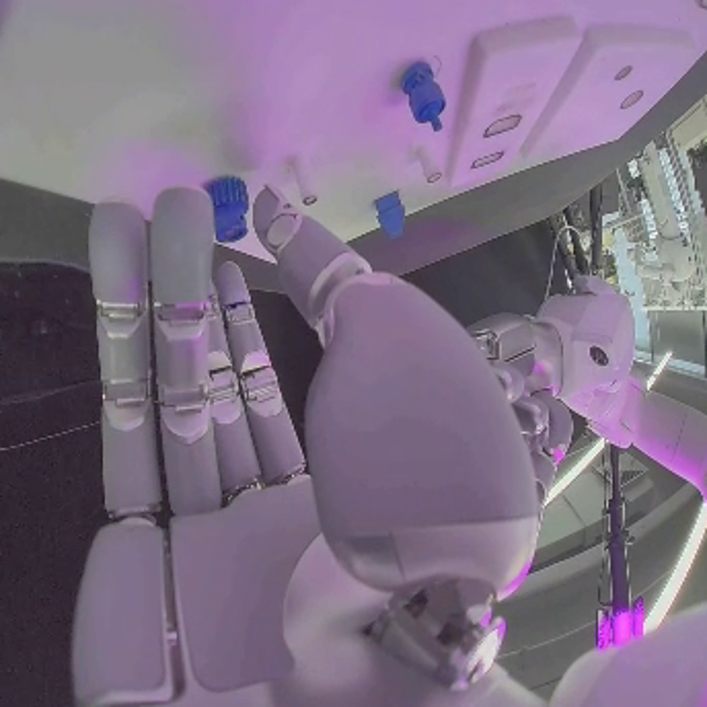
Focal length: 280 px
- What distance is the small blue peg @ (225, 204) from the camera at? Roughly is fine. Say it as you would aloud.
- Eleven centimetres
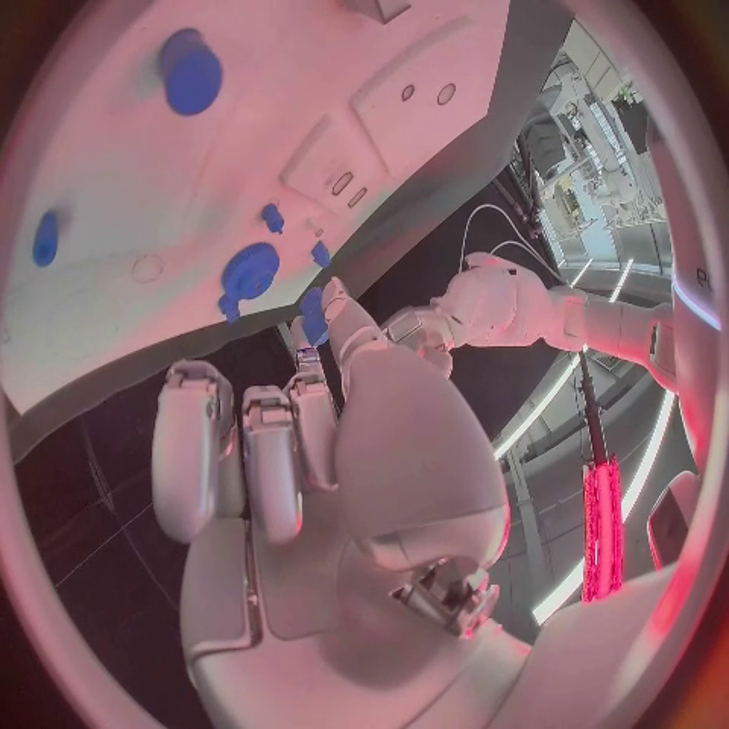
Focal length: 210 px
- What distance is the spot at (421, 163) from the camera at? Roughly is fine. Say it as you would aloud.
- Twenty centimetres
